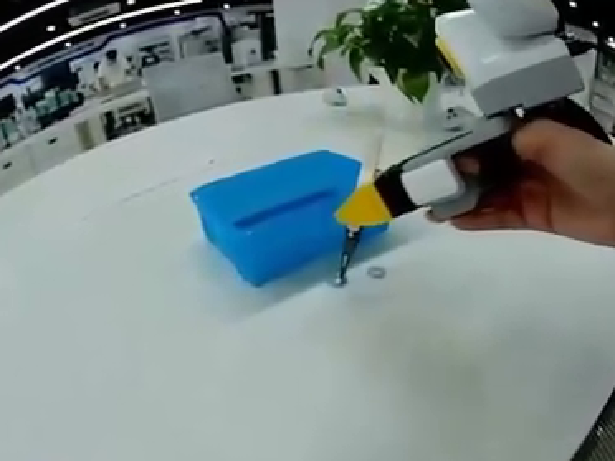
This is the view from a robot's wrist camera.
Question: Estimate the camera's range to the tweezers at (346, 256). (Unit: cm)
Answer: 26cm

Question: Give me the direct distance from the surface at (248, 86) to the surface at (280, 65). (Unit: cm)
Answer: 119cm

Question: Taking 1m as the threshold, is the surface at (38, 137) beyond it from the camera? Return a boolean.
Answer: True

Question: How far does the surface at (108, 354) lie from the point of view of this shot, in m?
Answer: 0.23m

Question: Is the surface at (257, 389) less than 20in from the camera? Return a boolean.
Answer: True

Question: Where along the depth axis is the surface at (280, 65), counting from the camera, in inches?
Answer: 112in

